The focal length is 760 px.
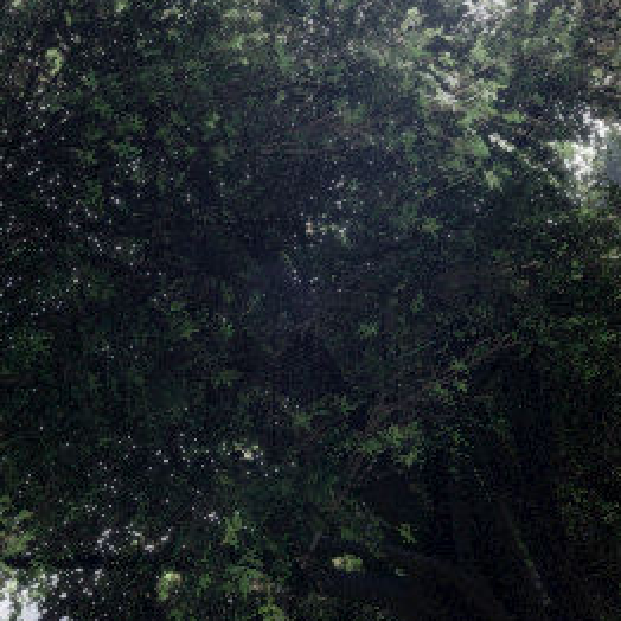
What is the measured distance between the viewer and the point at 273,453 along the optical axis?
4620 mm

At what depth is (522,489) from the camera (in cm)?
761

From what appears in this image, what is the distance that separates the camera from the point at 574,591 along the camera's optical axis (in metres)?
7.43

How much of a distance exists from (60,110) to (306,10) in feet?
11.9

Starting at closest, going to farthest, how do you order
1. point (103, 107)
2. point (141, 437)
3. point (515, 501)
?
point (103, 107), point (141, 437), point (515, 501)

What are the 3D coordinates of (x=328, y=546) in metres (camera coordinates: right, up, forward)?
(0.09, -1.49, 5.58)

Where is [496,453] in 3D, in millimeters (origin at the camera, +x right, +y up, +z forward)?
(1693, -1227, 7675)

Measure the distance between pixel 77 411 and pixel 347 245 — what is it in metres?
1.97

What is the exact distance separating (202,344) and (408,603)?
310 cm

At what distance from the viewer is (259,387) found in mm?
4689

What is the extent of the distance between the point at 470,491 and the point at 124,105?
454 centimetres

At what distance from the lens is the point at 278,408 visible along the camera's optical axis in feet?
15.1

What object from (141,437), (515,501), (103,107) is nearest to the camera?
(103,107)

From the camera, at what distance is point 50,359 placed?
4.06 meters

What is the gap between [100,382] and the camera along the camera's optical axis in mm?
4314

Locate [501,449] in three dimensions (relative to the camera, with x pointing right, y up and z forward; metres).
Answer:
(1.74, -1.19, 7.70)

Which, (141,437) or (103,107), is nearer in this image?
(103,107)

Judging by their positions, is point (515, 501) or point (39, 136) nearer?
point (39, 136)

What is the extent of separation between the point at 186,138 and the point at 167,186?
0.41 metres

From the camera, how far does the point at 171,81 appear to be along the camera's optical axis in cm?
324

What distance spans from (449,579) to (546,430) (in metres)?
3.36

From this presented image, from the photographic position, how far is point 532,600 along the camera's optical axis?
20.9 ft
